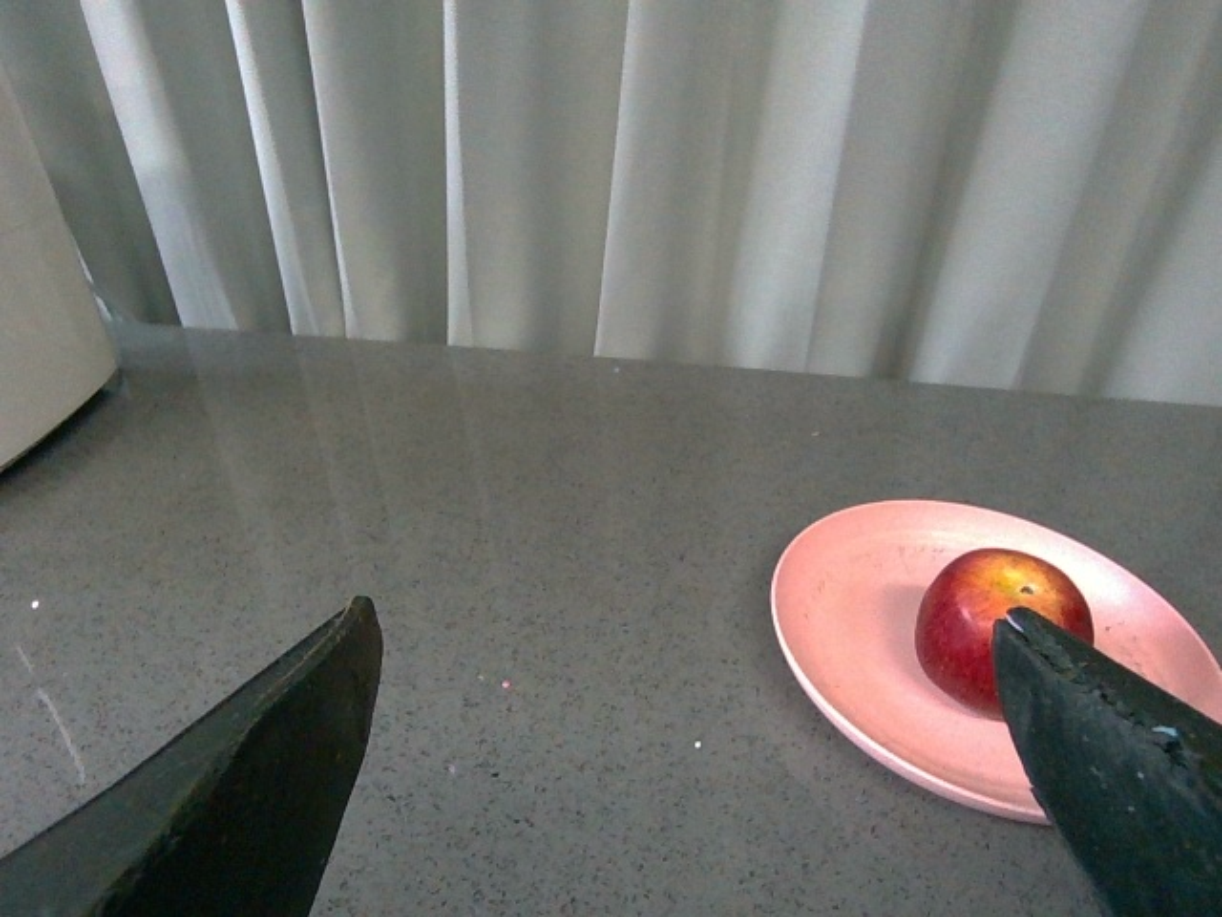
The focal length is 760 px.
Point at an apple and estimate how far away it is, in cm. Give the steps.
Location: (974, 621)
Edges: (930, 679), (1058, 570)
Size in the image = sqrt((1058 - 930)**2 + (679 - 570)**2) = 168 px
True size ~ 8.2 cm
Depth = focal length * true size / size in the image = 760 * 8.2 / 168 = 37.1 cm
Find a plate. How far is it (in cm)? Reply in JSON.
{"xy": [852, 610], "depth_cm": 44.8}
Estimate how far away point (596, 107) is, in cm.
64.5
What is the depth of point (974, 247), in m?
0.655
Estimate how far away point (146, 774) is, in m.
0.068
